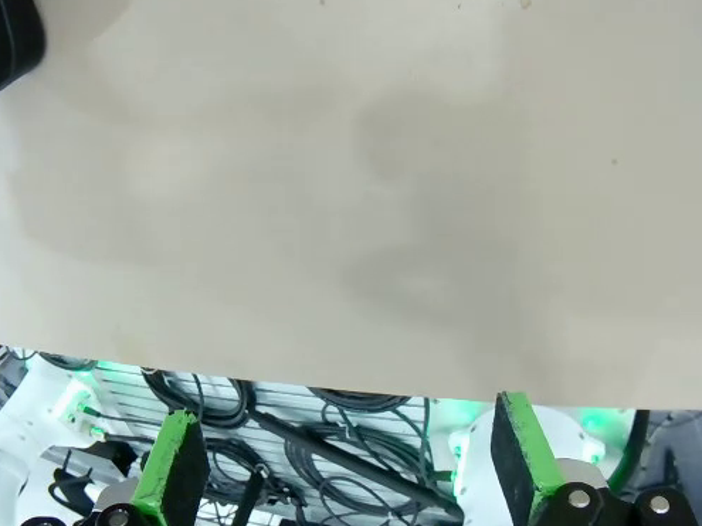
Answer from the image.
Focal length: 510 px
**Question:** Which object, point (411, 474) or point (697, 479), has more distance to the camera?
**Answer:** Point (697, 479).

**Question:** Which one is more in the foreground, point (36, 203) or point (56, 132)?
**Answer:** Point (56, 132).

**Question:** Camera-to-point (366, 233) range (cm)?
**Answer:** 30.5 centimeters.

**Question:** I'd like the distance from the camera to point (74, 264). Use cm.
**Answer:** 41.9 centimeters.

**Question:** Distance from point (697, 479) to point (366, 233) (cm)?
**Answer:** 182.7 centimeters.

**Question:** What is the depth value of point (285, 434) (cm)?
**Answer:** 67.3 centimeters.

